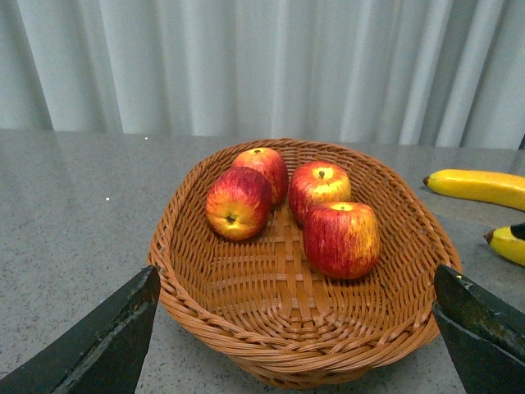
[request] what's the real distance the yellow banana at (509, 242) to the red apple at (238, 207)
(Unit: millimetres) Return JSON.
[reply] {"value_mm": 280}
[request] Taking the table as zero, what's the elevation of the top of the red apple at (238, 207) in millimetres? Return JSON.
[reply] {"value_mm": 79}
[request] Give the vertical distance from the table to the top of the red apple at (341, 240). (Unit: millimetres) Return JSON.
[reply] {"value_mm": 79}
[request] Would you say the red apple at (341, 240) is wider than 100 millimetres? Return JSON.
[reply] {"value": false}
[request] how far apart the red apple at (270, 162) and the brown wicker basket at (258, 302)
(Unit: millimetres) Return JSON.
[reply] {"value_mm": 160}
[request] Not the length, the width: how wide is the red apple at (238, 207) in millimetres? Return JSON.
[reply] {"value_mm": 63}
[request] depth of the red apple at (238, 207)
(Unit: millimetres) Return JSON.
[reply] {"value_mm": 312}
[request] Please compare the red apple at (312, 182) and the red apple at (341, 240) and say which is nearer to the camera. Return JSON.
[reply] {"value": "red apple at (341, 240)"}
